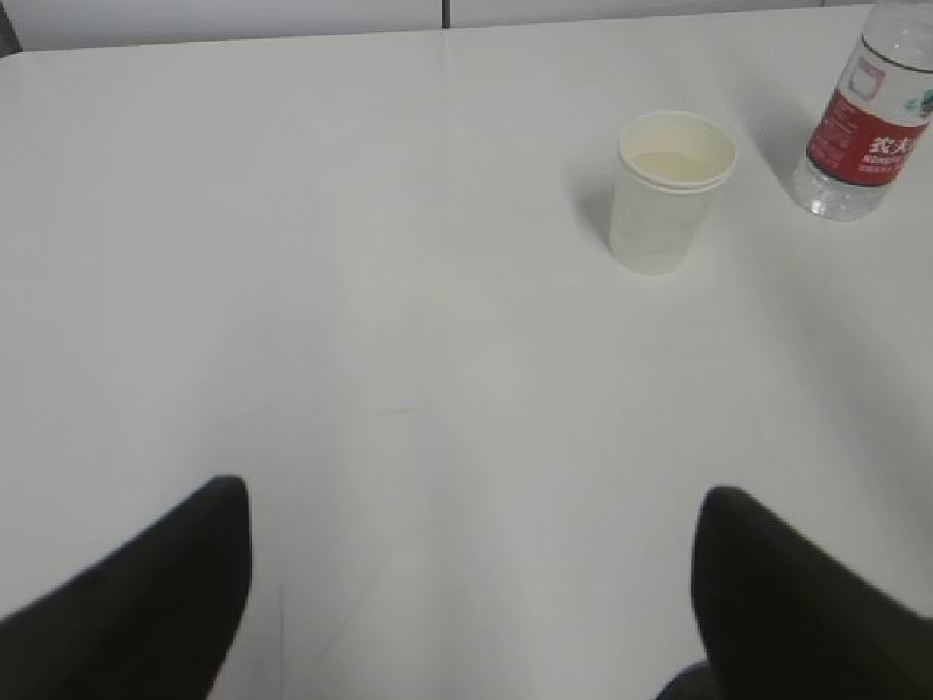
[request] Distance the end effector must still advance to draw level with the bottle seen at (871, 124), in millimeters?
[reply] I'd say 367 mm.
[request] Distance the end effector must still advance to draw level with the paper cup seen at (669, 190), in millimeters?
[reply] I'd say 309 mm.
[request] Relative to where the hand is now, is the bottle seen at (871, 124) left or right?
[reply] Confirmed: right.
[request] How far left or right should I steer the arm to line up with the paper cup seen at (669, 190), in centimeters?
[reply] Just about 11.1 cm to the right.
